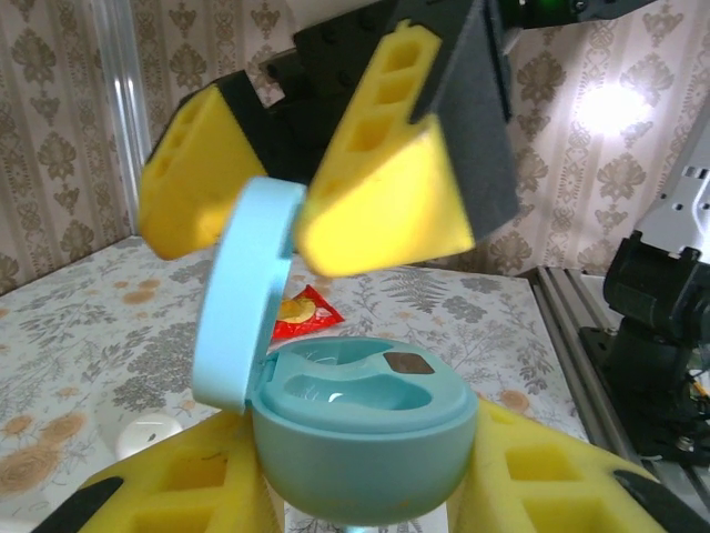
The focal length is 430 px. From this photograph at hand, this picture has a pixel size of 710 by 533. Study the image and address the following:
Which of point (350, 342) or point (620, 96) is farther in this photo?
point (620, 96)

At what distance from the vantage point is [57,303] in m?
0.555

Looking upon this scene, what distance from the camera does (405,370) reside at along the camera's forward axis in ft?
0.268

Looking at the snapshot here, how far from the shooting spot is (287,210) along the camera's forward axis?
3.01 inches

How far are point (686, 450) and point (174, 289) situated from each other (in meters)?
0.595

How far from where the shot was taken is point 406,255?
0.099 metres

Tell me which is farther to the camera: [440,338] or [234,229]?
[440,338]

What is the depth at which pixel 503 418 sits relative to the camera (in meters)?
0.077

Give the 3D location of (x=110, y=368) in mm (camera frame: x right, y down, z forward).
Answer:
(-253, 103, 437)

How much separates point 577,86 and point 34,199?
0.802 meters

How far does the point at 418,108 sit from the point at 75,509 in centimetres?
8.7

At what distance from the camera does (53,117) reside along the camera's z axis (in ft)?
2.086

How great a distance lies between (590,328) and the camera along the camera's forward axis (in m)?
0.526

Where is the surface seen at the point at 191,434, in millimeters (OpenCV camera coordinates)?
(-29, 29, 74)

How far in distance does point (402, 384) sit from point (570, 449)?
0.028m

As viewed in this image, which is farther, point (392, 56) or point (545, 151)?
point (545, 151)

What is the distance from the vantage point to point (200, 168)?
0.152 meters

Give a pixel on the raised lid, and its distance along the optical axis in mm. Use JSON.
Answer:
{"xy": [247, 307], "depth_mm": 65}
